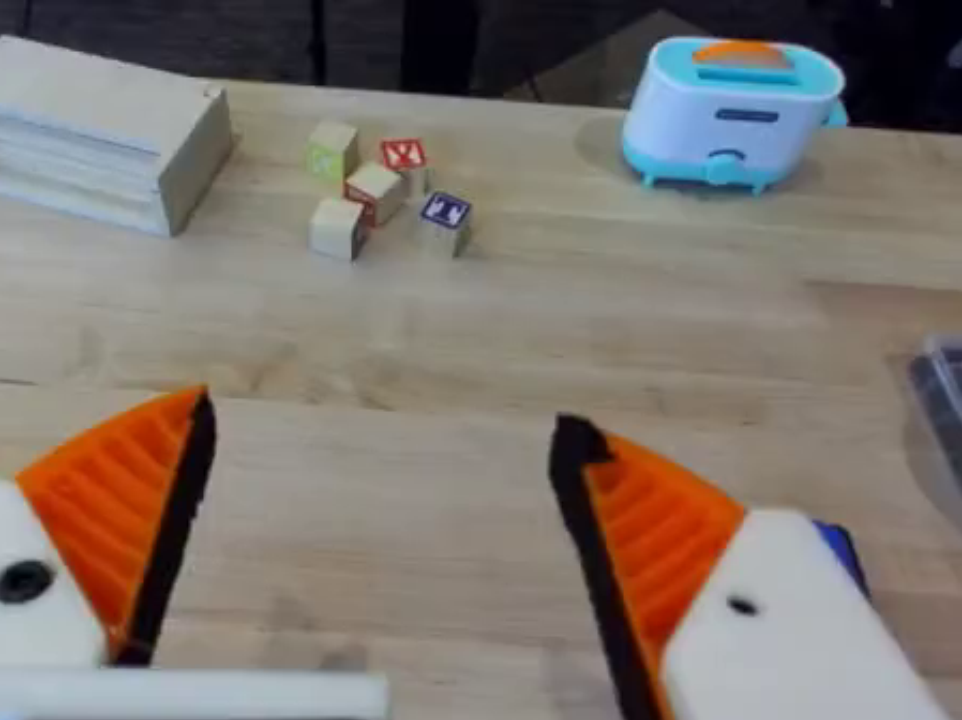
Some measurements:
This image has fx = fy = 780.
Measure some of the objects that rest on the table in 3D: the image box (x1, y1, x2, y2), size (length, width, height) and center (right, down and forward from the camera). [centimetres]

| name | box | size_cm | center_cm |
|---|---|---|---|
| wooden letter block | [309, 199, 366, 261] | [3.4, 2.8, 3.2] | [-9.8, -8.8, 53.9] |
| wooden letter block | [420, 193, 471, 257] | [3.2, 3.1, 3.1] | [-2.6, -9.2, 55.6] |
| wooden letter block | [343, 163, 407, 227] | [3.6, 3.0, 3.1] | [-7.7, -11.4, 56.2] |

